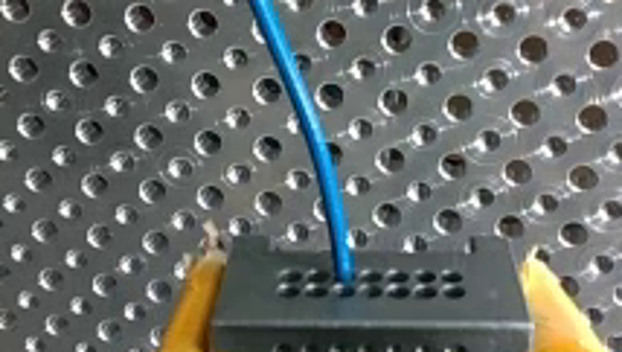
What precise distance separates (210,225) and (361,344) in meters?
0.192

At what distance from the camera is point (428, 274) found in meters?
0.122

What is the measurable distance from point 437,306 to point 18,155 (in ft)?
0.734

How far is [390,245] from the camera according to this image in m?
0.293

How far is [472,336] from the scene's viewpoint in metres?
0.112

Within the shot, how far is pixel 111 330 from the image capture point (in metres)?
0.335

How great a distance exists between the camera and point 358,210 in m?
0.289

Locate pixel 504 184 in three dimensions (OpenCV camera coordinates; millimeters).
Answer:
(61, 3, 274)

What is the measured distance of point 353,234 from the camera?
0.965ft

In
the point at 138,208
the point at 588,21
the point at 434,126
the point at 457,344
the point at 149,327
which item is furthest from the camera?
the point at 149,327

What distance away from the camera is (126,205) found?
0.305m

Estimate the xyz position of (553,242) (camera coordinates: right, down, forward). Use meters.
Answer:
(0.079, 0.022, 0.280)

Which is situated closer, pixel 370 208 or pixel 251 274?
pixel 251 274

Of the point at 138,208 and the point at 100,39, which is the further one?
the point at 138,208

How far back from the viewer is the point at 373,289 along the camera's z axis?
12.0 centimetres

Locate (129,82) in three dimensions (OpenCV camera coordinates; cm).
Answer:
(-5.8, -3.0, 28.4)

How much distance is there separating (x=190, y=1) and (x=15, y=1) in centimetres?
5.8

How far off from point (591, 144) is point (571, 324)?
0.157 m

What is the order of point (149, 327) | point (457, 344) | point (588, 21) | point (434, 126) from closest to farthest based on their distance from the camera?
1. point (457, 344)
2. point (588, 21)
3. point (434, 126)
4. point (149, 327)

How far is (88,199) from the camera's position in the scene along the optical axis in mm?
306

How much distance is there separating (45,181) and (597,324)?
0.642 ft

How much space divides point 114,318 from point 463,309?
0.236m
